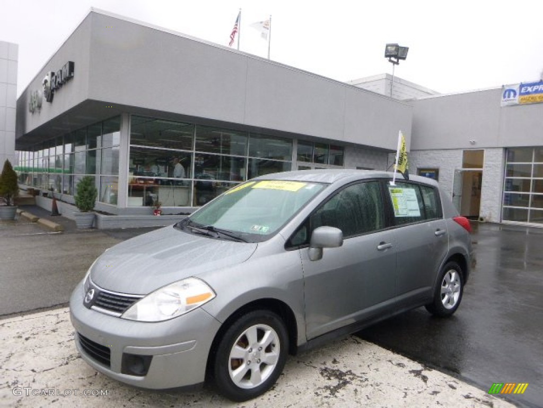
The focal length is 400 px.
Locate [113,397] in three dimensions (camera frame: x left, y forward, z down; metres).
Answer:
(1.15, 2.88, 1.41)

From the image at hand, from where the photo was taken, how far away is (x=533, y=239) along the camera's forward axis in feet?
40.5

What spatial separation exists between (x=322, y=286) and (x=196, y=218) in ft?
5.11

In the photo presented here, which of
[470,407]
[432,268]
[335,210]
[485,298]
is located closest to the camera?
[470,407]

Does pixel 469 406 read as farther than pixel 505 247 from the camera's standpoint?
No

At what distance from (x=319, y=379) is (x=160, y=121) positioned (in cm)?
1061

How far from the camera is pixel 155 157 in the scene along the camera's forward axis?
481 inches

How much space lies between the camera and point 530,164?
645 inches

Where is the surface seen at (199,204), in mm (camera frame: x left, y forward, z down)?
(2451, 13406, 27)

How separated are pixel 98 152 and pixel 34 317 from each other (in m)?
10.3

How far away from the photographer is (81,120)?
13797 mm

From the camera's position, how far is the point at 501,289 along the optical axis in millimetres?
6094

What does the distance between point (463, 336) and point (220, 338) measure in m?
2.88

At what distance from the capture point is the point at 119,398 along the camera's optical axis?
2.87 m

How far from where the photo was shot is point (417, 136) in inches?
784

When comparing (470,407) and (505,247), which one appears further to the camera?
(505,247)

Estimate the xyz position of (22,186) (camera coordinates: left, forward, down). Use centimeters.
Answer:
(1724, 2742, -123)

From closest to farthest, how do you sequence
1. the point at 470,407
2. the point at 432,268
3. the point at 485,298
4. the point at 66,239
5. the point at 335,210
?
1. the point at 470,407
2. the point at 335,210
3. the point at 432,268
4. the point at 485,298
5. the point at 66,239

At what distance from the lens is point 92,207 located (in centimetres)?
1126

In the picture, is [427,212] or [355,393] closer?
[355,393]

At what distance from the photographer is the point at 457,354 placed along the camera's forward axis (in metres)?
3.76

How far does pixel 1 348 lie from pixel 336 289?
3.08 m

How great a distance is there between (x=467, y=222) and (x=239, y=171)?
1019 centimetres
